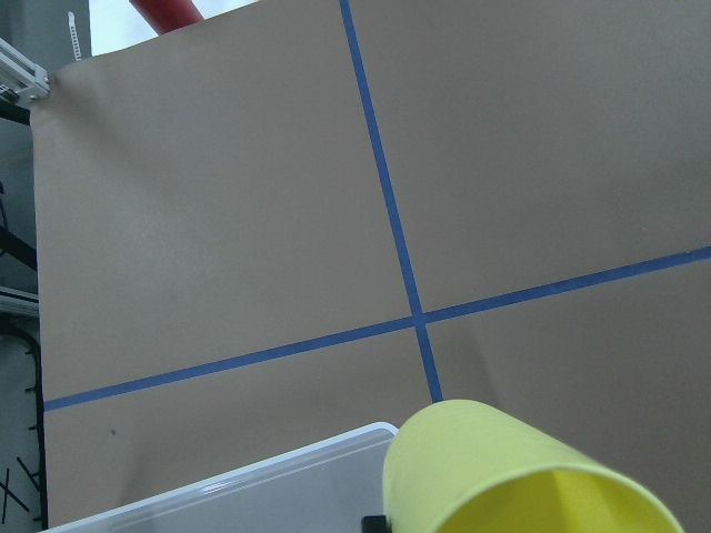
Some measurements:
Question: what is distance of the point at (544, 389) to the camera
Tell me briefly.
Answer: 43.1 centimeters, roughly.

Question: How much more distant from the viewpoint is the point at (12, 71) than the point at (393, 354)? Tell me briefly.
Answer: About 11.6 centimeters further away.

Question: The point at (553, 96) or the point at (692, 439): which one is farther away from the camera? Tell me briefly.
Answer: Probably the point at (553, 96).

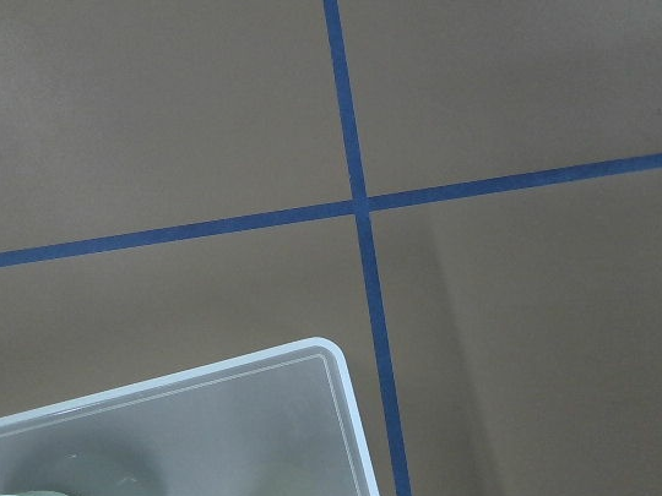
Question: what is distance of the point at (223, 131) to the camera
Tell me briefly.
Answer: 39.6 centimeters, roughly.

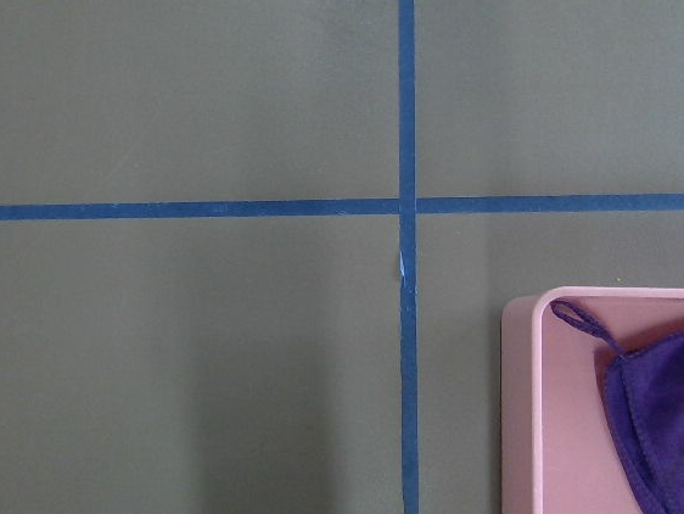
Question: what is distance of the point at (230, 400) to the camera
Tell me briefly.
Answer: 36.3 centimeters, roughly.

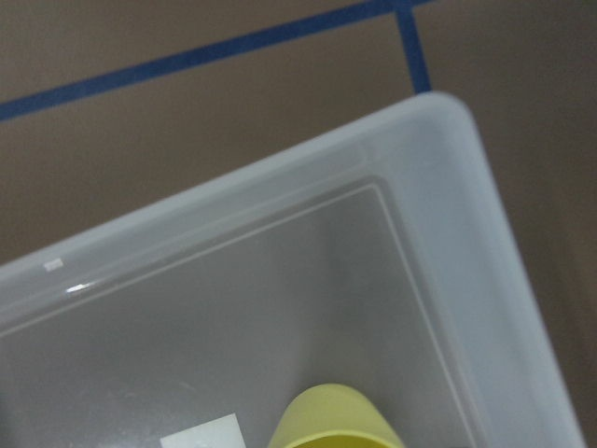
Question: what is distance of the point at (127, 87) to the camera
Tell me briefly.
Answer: 24.7 centimeters, roughly.

